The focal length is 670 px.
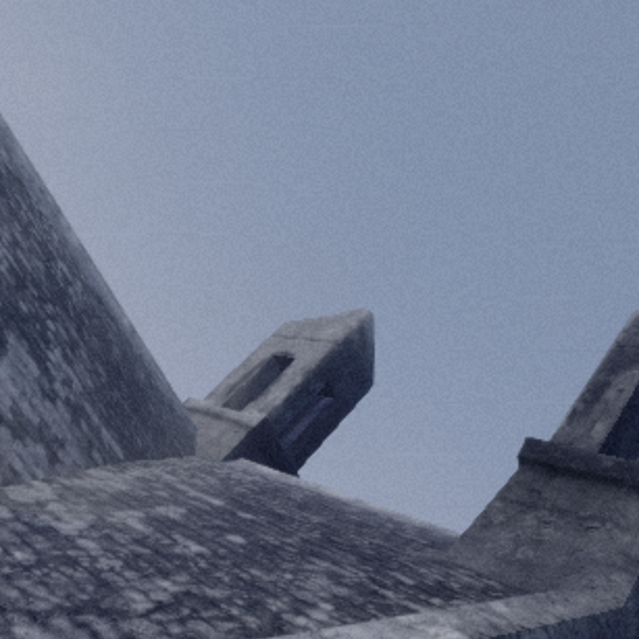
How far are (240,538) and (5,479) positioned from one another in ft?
6.33

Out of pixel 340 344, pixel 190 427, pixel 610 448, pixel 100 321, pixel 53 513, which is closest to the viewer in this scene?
pixel 53 513

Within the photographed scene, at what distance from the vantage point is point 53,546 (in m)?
3.82

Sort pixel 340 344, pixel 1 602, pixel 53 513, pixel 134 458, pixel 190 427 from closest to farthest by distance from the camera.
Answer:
1. pixel 1 602
2. pixel 53 513
3. pixel 134 458
4. pixel 190 427
5. pixel 340 344

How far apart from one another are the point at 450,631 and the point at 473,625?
0.24 metres

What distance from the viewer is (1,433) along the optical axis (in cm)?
518

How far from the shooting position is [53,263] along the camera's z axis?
7.52 meters

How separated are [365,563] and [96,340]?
444cm

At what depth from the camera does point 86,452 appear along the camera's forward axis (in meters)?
6.41

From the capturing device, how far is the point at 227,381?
11179 millimetres

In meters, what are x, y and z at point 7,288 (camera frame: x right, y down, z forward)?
(-3.07, -0.30, 6.20)

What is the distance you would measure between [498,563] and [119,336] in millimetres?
5386

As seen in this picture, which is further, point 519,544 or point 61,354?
point 61,354

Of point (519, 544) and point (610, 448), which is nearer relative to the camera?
point (519, 544)

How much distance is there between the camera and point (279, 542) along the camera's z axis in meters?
5.02

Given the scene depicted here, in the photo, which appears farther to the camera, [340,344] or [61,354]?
[340,344]

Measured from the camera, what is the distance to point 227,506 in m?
5.90

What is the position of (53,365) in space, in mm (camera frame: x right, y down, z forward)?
(-2712, 463, 6445)

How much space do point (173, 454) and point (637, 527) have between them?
5.44 metres

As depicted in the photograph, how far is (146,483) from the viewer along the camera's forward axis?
6184 millimetres

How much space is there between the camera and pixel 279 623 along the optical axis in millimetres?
3385

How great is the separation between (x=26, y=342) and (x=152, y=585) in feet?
11.3

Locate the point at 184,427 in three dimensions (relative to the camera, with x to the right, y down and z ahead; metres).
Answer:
(-2.00, 1.56, 9.42)
